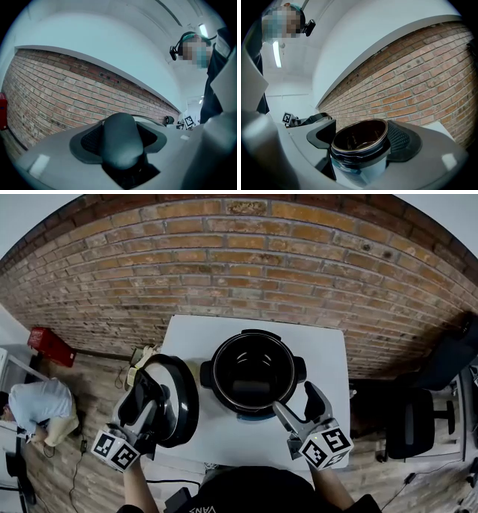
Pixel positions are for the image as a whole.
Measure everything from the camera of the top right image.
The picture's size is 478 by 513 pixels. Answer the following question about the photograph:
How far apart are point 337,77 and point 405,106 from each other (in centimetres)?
70.1

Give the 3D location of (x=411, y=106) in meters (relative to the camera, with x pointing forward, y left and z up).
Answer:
(0.310, -0.360, -0.092)

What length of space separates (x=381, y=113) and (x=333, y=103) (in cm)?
92.5

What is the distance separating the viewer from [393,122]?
66mm

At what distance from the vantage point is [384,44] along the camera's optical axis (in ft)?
1.085

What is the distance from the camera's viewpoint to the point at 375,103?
0.483 m

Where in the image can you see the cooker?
(358, 147)

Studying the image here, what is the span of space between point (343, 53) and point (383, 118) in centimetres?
76.7

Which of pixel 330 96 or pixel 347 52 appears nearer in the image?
pixel 347 52

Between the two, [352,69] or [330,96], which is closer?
[352,69]

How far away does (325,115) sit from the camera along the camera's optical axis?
0.280 metres

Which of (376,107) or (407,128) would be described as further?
(376,107)

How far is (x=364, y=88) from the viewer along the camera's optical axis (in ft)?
1.814

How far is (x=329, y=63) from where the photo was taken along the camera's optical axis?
755 mm

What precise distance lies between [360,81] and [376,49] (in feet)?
1.101

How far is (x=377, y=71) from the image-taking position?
46.0cm

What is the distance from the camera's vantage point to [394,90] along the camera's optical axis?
387 mm

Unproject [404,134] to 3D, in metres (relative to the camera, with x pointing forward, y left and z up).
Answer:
(0.041, -0.046, -0.043)
